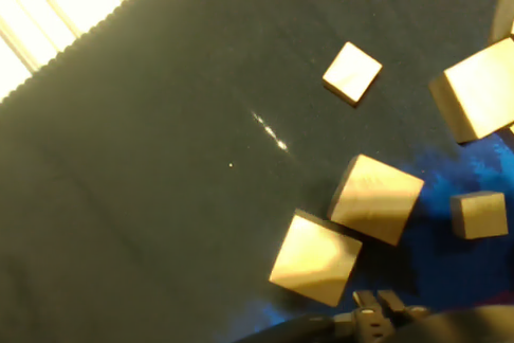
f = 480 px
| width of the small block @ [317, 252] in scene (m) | 0.049 |
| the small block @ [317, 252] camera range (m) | 0.323 |
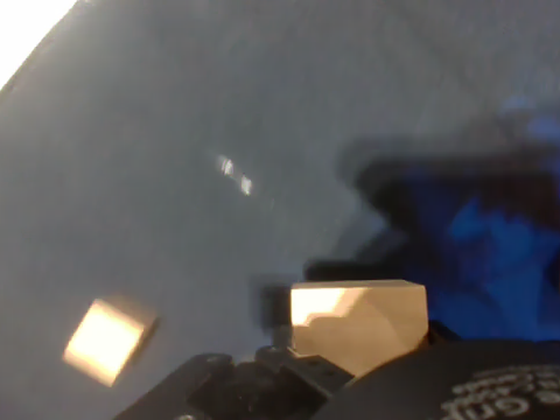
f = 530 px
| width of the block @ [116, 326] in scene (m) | 0.041 |
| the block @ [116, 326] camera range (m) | 0.358 |
